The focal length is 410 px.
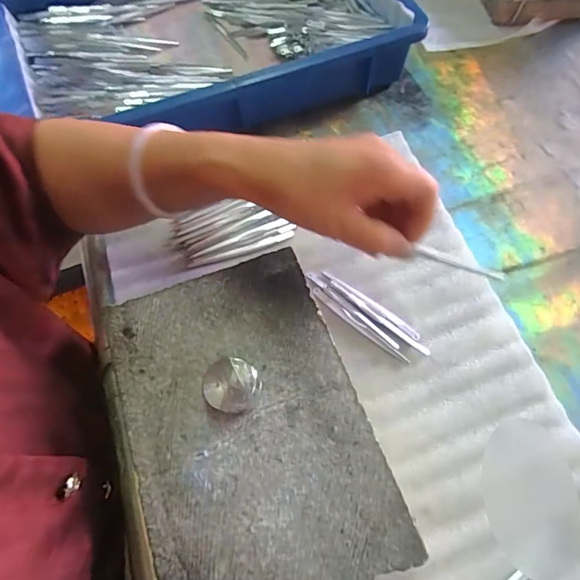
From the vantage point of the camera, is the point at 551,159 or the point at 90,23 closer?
the point at 551,159

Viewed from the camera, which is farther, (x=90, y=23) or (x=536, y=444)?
(x=90, y=23)

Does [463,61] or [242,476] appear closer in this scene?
[242,476]

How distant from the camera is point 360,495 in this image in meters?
0.26

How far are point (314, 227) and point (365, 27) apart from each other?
312 millimetres

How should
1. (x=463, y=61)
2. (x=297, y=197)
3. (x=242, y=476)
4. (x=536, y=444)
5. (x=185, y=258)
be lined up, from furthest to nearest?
(x=463, y=61) → (x=185, y=258) → (x=536, y=444) → (x=242, y=476) → (x=297, y=197)

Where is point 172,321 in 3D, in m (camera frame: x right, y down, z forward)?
(-0.085, 0.023, 0.317)

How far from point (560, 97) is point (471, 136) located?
0.13m

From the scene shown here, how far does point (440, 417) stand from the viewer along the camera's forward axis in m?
0.32

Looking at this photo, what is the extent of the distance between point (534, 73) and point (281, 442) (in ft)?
1.65

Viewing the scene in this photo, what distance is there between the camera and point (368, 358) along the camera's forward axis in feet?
1.14

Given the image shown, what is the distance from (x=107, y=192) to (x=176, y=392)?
145mm

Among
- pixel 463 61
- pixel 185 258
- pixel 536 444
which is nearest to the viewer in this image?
pixel 536 444

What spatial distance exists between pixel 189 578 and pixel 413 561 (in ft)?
0.43

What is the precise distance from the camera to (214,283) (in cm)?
32.4

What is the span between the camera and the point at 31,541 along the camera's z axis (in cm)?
23.1

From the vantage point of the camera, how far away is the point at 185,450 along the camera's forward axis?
0.28 metres

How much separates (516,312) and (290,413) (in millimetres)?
219

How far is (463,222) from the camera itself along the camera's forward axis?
0.39m

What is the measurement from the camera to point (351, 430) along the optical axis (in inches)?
10.78

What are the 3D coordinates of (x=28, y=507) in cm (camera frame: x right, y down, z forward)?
(-13.3, 11.1, 23.4)

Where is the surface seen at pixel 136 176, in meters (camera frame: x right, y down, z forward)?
(-0.099, -0.075, 0.276)

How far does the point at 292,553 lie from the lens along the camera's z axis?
0.26 m
